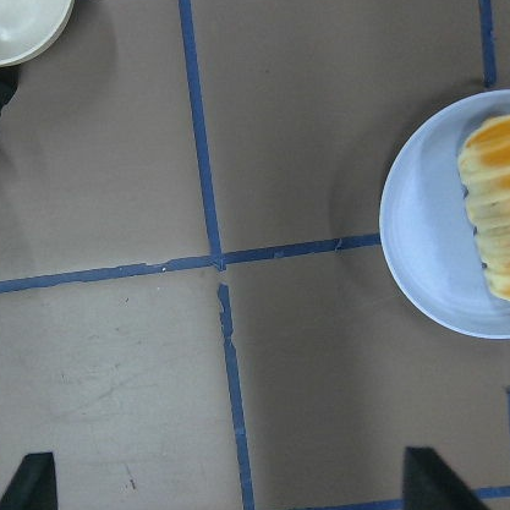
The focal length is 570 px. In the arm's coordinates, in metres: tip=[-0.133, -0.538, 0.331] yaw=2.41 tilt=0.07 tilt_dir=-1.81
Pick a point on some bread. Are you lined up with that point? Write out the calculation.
Bread: at (504, 163)
Going straight down, the gripper lands at: (211, 306)
Offset right in the picture ~ 0.223 m
Offset up in the picture ~ 0.113 m
Picture right, in the arm's axes = (cos(yaw), sin(yaw)) = (cos(2.41), sin(2.41)) = (-0.744, 0.668)
Picture up, in the arm's axes = (-sin(yaw), cos(yaw)) = (-0.668, -0.744)
Move = offset right * picture right + offset up * picture up = 0.223 * (-0.744, 0.668) + 0.113 * (-0.668, -0.744) = (-0.241, 0.065) m
New position = tip + move = (-0.133, -0.538) + (-0.241, 0.065) = (-0.374, -0.473) m
Distance to move = sqrt((-0.241)**2 + 0.065**2) = 0.250 m
Lined up (within 0.02 m)? 0.250 >= 0.02, so no
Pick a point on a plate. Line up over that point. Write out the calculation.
Plate: at (434, 263)
Going straight down, the gripper lands at: (211, 306)
Offset right in the picture ~ 0.189 m
Offset up in the picture ~ 0.034 m
Picture right, in the arm's axes = (cos(yaw), sin(yaw)) = (cos(2.41), sin(2.41)) = (-0.744, 0.668)
Picture up, in the arm's axes = (-sin(yaw), cos(yaw)) = (-0.668, -0.744)
Move = offset right * picture right + offset up * picture up = 0.189 * (-0.744, 0.668) + 0.034 * (-0.668, -0.744) = (-0.163, 0.101) m
New position = tip + move = (-0.133, -0.538) + (-0.163, 0.101) = (-0.296, -0.437) m
Distance to move = sqrt((-0.163)**2 + 0.101**2) = 0.192 m
Lined up before moving (within 0.02 m)? 0.192 >= 0.02, so no
